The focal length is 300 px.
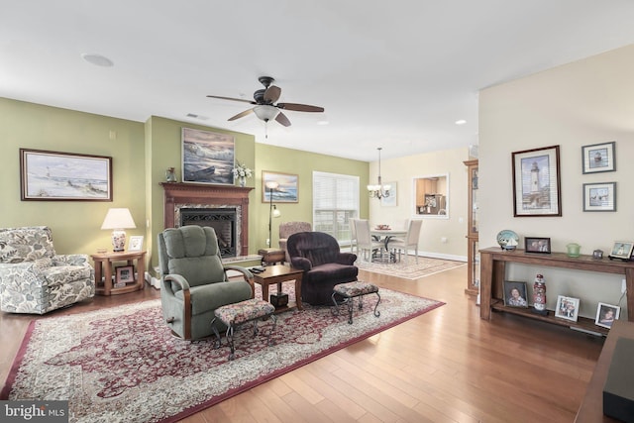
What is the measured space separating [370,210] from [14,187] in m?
7.97

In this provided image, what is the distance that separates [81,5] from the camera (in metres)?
2.27

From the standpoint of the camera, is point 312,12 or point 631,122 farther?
point 631,122

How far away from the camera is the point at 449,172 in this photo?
7.50 m

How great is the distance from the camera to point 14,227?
421 cm

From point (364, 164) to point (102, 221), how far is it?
22.7 feet

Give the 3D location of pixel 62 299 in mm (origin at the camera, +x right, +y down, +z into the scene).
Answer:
(-3223, 1118, 3756)

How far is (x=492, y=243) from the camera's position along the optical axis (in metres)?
3.79

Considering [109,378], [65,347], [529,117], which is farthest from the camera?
[529,117]

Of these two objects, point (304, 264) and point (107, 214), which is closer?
point (304, 264)

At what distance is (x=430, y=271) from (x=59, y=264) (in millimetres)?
6177

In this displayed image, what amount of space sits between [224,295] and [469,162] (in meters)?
3.90

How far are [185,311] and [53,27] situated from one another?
2711 mm

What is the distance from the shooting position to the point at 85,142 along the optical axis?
15.5ft

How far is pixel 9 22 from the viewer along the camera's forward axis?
8.07ft

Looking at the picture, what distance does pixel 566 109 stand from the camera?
3.18 meters

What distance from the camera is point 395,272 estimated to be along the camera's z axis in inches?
231

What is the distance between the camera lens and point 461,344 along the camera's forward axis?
2.82 meters

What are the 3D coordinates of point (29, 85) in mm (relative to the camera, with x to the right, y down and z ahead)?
(-3616, -1581, 3721)

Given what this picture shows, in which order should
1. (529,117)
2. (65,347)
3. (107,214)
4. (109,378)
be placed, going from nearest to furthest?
(109,378)
(65,347)
(529,117)
(107,214)

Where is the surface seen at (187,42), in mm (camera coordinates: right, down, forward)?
(-1207, -1581, 2764)

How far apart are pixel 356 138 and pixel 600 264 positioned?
456 centimetres
